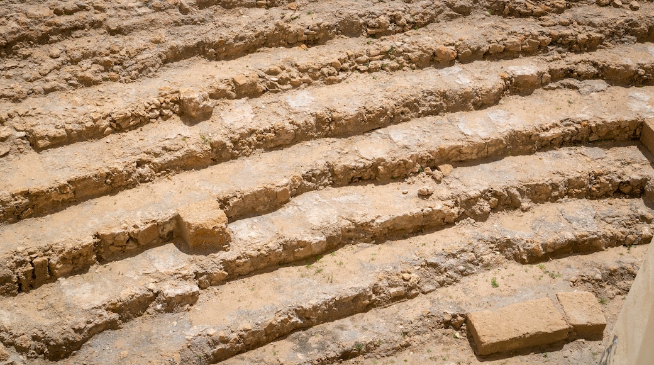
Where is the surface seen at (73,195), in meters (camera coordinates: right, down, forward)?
(-3.01, 0.15, 7.41)

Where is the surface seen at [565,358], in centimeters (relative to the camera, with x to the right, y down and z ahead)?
(284, 210, 744)

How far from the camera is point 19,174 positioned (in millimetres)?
7316

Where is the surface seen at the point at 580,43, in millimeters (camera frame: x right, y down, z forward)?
(4026, -2210, 9898)

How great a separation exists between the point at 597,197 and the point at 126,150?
648 cm

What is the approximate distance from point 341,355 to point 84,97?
15.0 ft

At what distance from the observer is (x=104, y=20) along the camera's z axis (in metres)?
8.32

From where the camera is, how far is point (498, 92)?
9.30 metres

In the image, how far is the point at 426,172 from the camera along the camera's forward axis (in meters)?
8.57

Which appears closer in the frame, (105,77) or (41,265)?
(41,265)

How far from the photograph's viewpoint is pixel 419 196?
328 inches

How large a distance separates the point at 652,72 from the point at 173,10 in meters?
7.38

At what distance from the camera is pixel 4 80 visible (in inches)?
308

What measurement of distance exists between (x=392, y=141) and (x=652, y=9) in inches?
210

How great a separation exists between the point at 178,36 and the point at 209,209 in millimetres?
2700

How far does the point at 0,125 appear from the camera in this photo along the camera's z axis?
24.7 feet

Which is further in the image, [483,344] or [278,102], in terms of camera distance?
[278,102]

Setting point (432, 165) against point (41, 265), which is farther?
point (432, 165)

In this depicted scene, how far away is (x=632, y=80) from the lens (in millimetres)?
9836

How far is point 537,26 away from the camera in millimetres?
9945

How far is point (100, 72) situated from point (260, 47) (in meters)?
2.24
